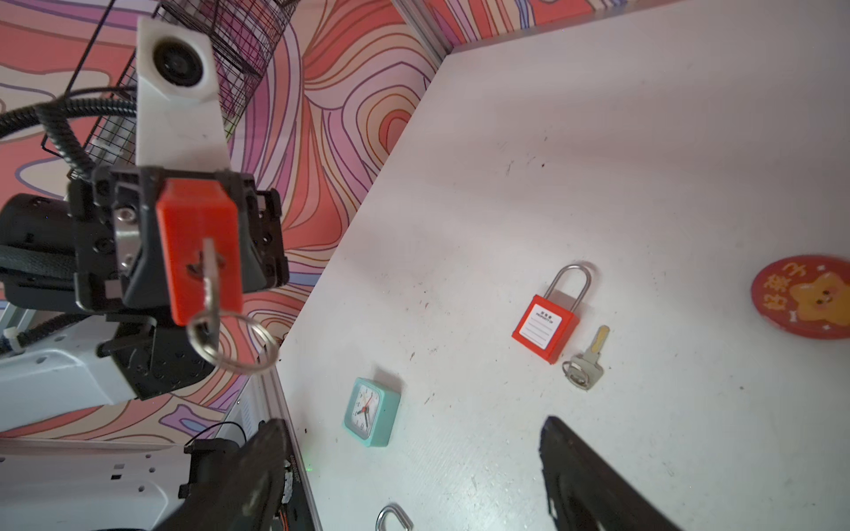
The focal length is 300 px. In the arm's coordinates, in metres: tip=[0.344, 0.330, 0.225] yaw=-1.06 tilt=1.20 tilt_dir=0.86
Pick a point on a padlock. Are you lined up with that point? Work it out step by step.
Padlock: at (547, 325)
Spot straight below the gripper: (586, 458)
Gap right in the image ≈ 0.004 m
Gap up in the image ≈ 0.094 m
Image right, in the arm's axes = (cos(yaw), sin(yaw)) = (cos(-1.06), sin(-1.06)) = (0.489, -0.872)
Image up, in the arm's axes = (-sin(yaw), cos(yaw)) = (0.872, 0.489)
Move = gap right × image right + gap up × image up = 0.004 × (0.489, -0.872) + 0.094 × (0.872, 0.489) = (0.084, 0.042) m
Goal = tip + move = (0.344, 0.330) + (0.084, 0.042) = (0.428, 0.372) m
Distance to move = √(0.084² + 0.042²) = 0.094 m
Lined up (within 0.02 m)? 0.094 ≥ 0.02, so no
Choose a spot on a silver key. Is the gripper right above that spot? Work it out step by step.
Silver key: at (582, 371)
Spot straight below the gripper: (586, 458)
Gap right in the image ≈ 0.017 m
Gap up in the image ≈ 0.057 m
Image right, in the arm's axes = (cos(yaw), sin(yaw)) = (cos(-1.06), sin(-1.06)) = (0.489, -0.872)
Image up, in the arm's axes = (-sin(yaw), cos(yaw)) = (0.872, 0.489)
Move = gap right × image right + gap up × image up = 0.017 × (0.489, -0.872) + 0.057 × (0.872, 0.489) = (0.058, 0.013) m
Goal = tip + move = (0.344, 0.330) + (0.058, 0.013) = (0.402, 0.343) m
Distance to move = √(0.058² + 0.013²) = 0.059 m
Lined up (within 0.02 m)? 0.059 ≥ 0.02, so no
